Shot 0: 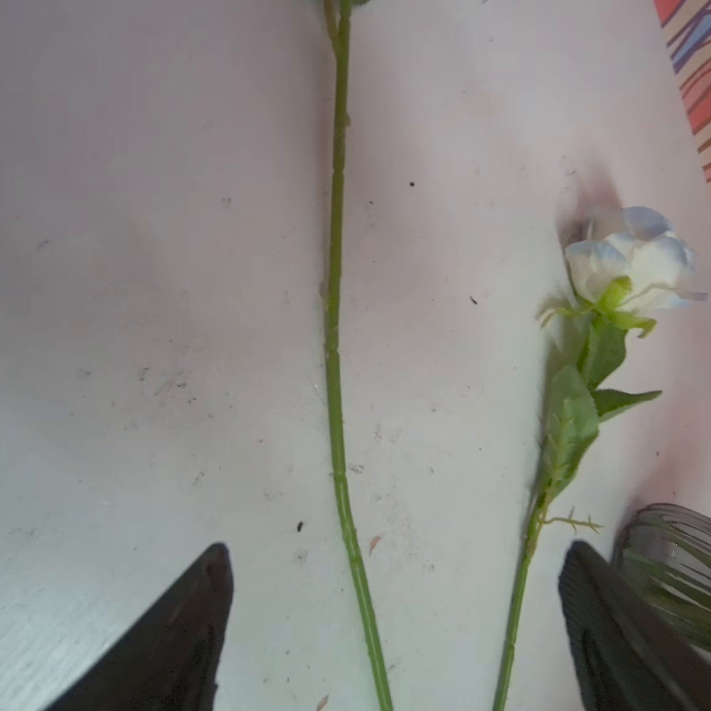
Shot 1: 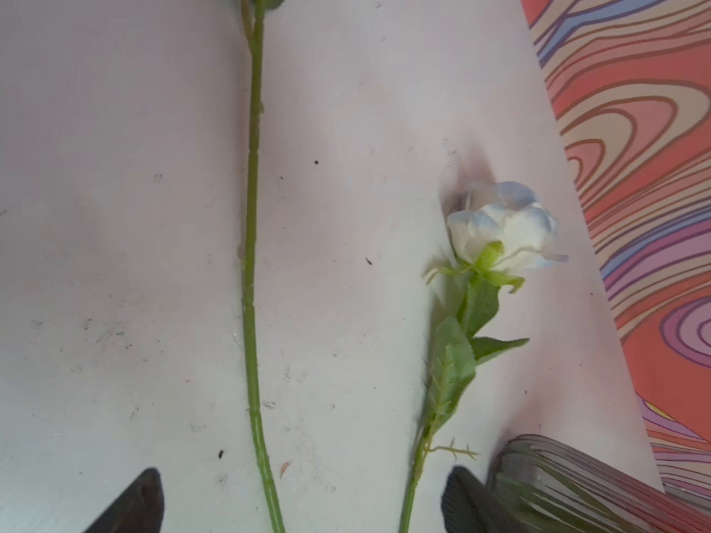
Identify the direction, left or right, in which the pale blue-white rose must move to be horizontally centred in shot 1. left
